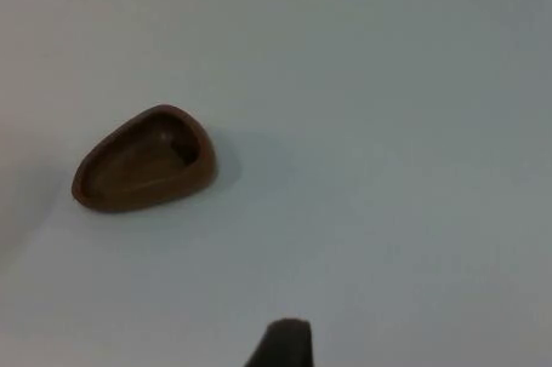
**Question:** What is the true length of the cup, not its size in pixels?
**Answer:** Roughly 9.5 centimetres.

